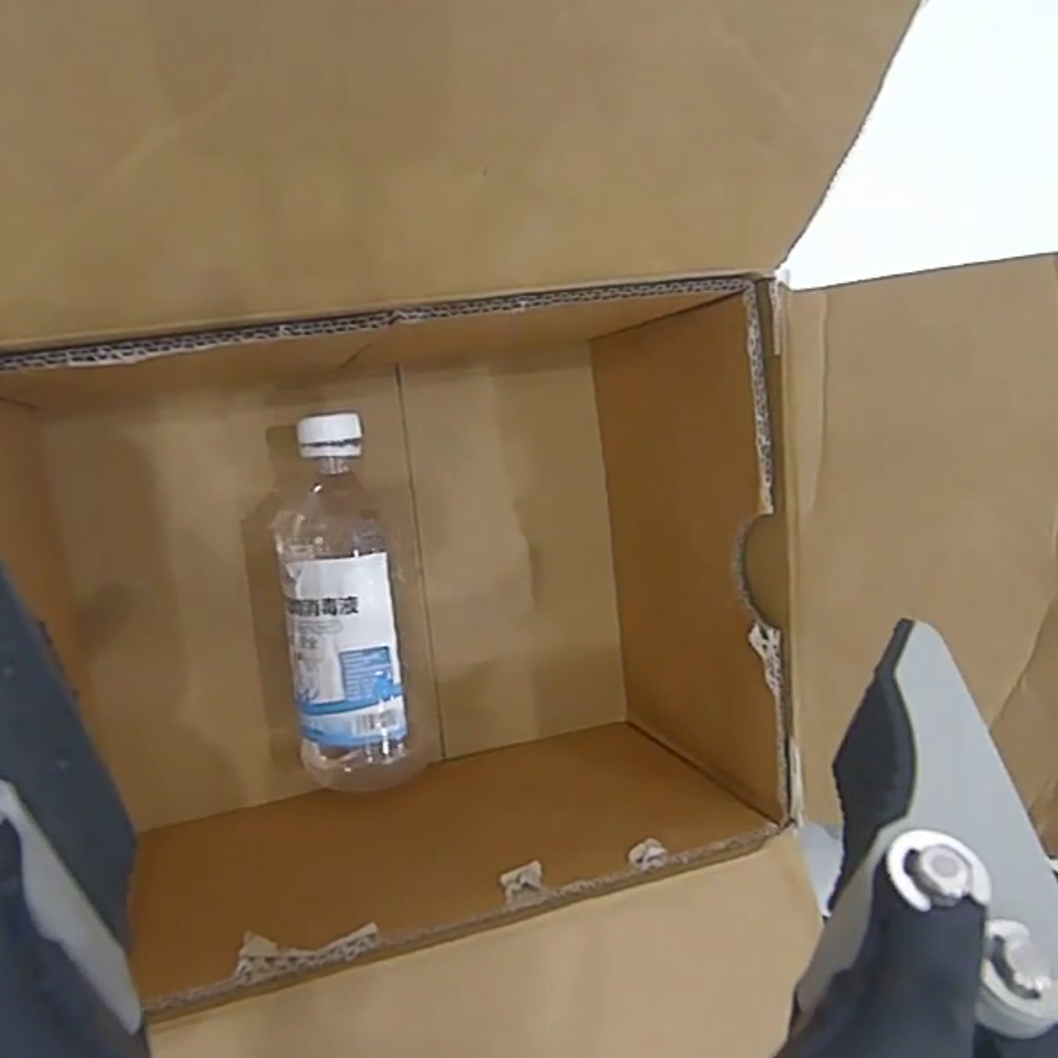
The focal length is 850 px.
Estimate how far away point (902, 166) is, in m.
0.519
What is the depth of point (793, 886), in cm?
36.1
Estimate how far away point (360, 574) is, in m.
0.370
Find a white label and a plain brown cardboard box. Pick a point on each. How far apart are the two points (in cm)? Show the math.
White label: pixel (339, 601), depth ~ 37.0 cm
Plain brown cardboard box: pixel (173, 184), depth ~ 22.6 cm
Offset in the image plane ~ 11.7 cm
Depth offset = 37.0 - 22.6 = 14.4 cm
Straight-line distance = sqrt(offset in the image plane**2 + depth offset**2) = sqrt(11.7**2 + 14.4**2) = 18.6 cm
